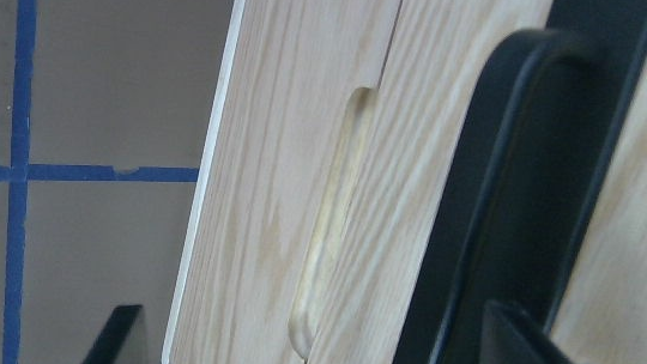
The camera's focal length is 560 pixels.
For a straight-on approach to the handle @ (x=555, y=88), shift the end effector 57 millimetres to the right and 65 millimetres up.
